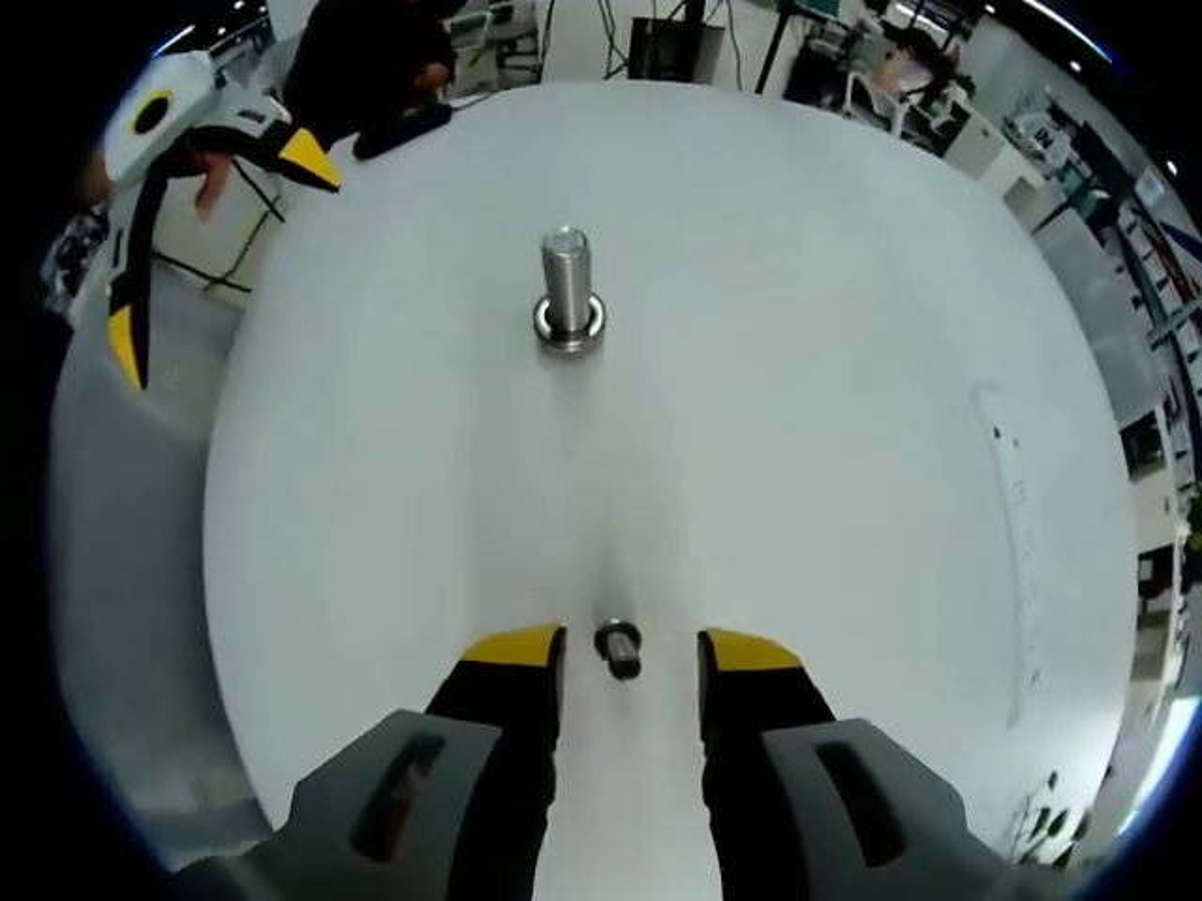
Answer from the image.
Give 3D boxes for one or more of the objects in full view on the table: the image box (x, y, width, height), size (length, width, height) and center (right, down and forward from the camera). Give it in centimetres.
1. large silver bolt: [533, 227, 74, 128], [3.3, 2.8, 6.7], [-1.6, -6.5, 17.0] cm

